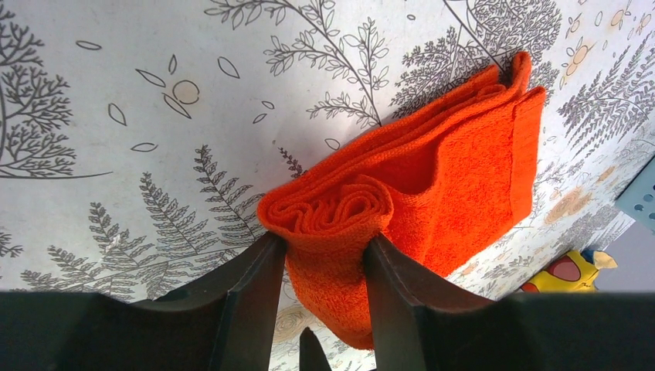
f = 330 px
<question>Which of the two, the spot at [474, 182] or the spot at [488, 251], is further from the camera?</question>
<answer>The spot at [488, 251].</answer>
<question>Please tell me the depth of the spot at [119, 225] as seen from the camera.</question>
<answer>Roughly 11.1 centimetres.</answer>
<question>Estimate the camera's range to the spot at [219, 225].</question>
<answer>Roughly 13.2 centimetres.</answer>
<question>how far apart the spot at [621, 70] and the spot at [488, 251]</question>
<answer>Roughly 16.6 centimetres.</answer>
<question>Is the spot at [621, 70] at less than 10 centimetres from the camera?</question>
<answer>No.</answer>
